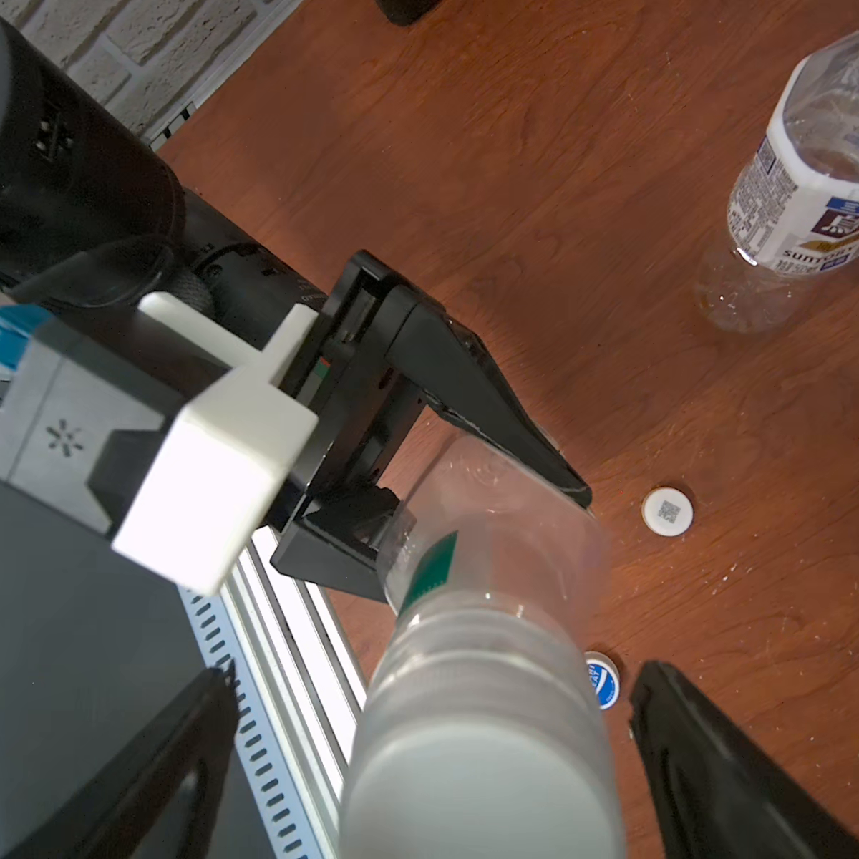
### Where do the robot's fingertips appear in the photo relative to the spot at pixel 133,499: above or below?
below

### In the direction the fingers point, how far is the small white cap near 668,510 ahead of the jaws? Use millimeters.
about 202 mm

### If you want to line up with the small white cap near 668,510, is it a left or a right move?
right

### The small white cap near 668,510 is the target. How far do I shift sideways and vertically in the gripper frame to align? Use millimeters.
151 mm to the right / 105 mm down

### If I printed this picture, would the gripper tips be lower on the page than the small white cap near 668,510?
yes

